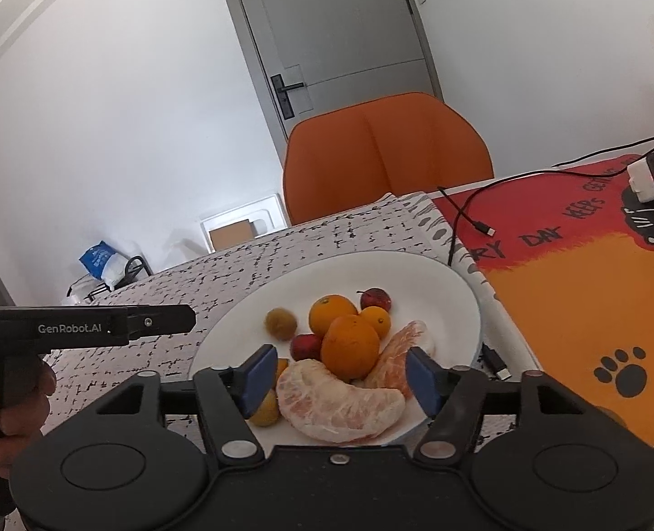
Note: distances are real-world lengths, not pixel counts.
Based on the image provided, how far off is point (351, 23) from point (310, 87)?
399mm

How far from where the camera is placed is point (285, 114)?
1561 millimetres

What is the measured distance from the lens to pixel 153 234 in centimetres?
184.0

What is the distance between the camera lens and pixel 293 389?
200 millimetres

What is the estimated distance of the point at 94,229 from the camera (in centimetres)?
180.7

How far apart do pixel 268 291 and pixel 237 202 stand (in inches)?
61.77

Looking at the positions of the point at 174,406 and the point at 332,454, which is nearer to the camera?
the point at 332,454

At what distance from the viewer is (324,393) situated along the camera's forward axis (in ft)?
0.620

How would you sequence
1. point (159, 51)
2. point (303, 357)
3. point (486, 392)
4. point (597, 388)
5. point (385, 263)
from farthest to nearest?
point (159, 51) → point (385, 263) → point (303, 357) → point (597, 388) → point (486, 392)

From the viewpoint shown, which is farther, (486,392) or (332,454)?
(486,392)

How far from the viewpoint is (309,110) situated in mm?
1554

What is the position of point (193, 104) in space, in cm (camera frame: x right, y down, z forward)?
(-70.3, -83.7, 152.9)

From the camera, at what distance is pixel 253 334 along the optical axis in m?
0.277

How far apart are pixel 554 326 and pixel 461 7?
1284 mm

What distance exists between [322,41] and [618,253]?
5.298ft

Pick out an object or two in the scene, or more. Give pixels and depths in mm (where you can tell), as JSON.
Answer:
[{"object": "small brownish-green fruit", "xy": [280, 323], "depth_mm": 270}, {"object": "white plate", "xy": [443, 271], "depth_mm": 240}, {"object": "small yellow fruit", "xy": [267, 409]}]

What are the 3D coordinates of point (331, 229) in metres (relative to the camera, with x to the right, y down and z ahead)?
(0.007, -0.050, 0.477)

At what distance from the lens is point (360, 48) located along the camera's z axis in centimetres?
141.1
